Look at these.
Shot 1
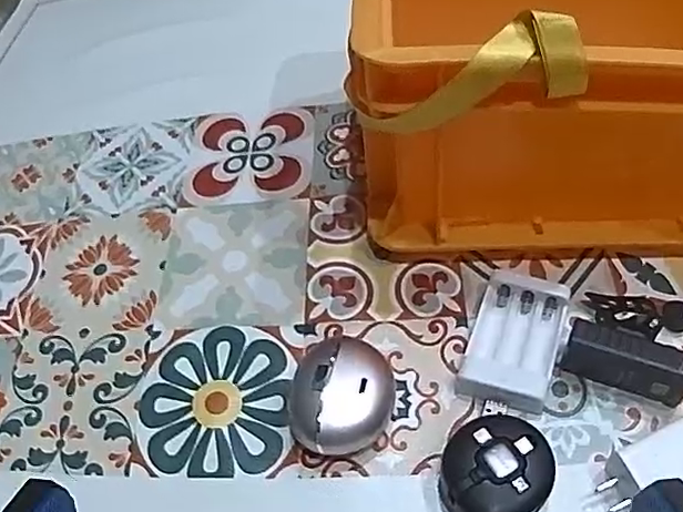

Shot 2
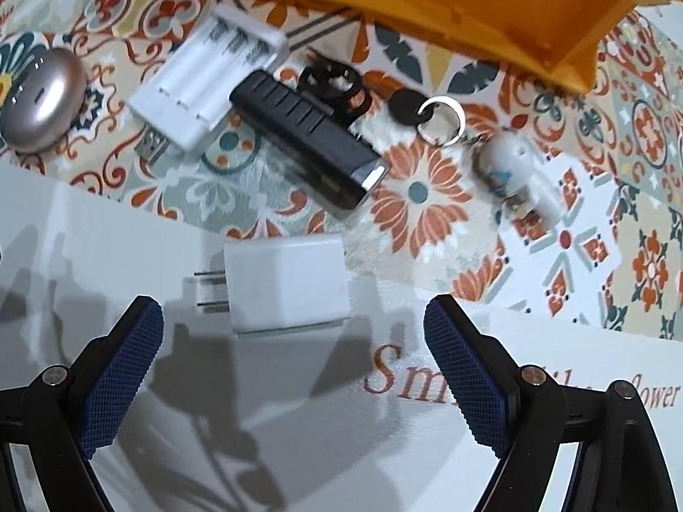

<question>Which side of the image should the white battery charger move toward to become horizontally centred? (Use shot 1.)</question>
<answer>Left</answer>
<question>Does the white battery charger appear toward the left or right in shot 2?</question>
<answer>Left</answer>
